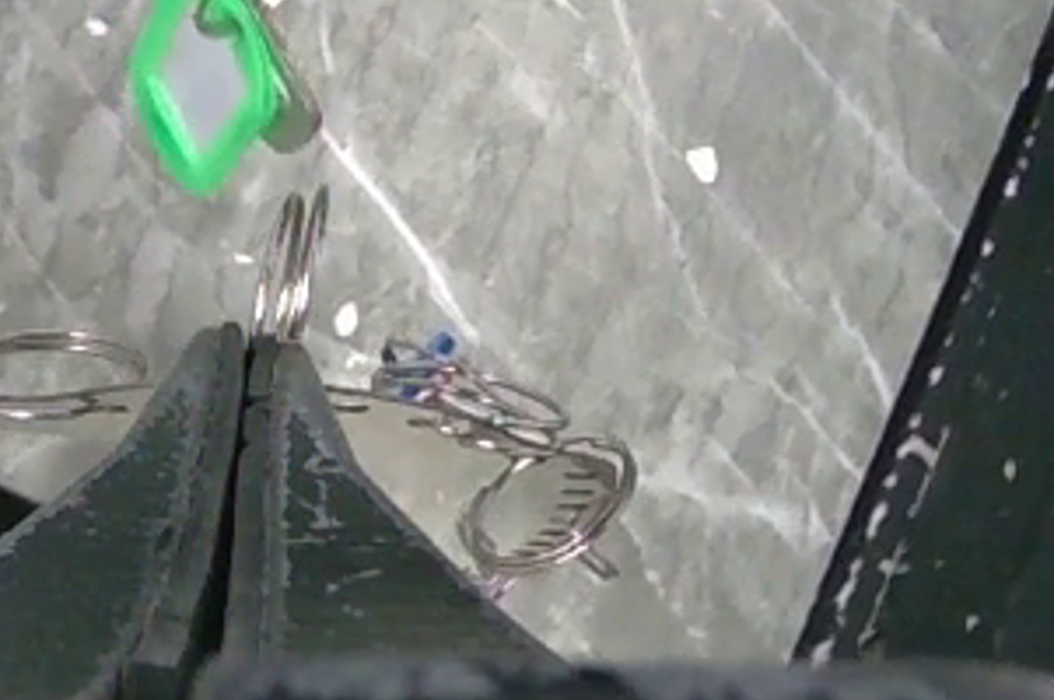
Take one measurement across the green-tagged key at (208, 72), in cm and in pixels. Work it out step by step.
Physical size ~ 1.9 cm
Edge pixels: (140, 108), (274, 39)
Apparent size = sqrt((274 - 140)**2 + (108 - 39)**2) = 151 px
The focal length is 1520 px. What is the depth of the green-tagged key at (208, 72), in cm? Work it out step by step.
Depth = focal length * physical size / apparent size = 1520 * 1.9 / 151 = 19.1 cm
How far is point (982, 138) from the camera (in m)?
0.418
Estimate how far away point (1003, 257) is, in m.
0.406
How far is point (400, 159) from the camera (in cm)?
38.1
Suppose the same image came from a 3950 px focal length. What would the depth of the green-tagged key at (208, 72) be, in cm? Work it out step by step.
Depth = focal length * physical size / apparent size = 3950 * 1.9 / 151 = 49.7 cm
